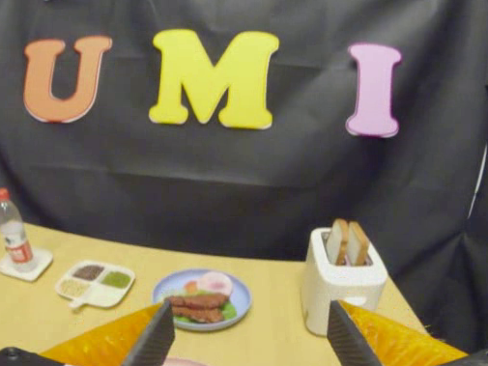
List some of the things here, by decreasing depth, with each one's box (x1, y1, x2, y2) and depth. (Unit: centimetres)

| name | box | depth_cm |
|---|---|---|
| yellow foam letter | [149, 29, 279, 129] | 82.1 |
| orange foam letter | [24, 36, 112, 123] | 77.8 |
| blue plate | [152, 268, 251, 331] | 59.6 |
| bread slice | [325, 218, 349, 266] | 57.3 |
| bread slice | [346, 220, 370, 267] | 55.6 |
| white toaster | [301, 228, 388, 335] | 48.1 |

